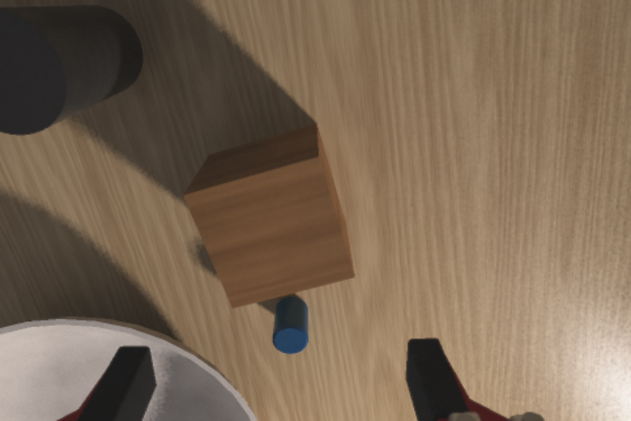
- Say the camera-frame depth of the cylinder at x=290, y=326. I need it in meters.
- Around 0.227 metres.
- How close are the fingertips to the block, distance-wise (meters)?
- Around 0.055 metres.
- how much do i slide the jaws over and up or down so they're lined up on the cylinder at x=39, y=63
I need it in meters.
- Left 0.066 metres / up 0.082 metres.
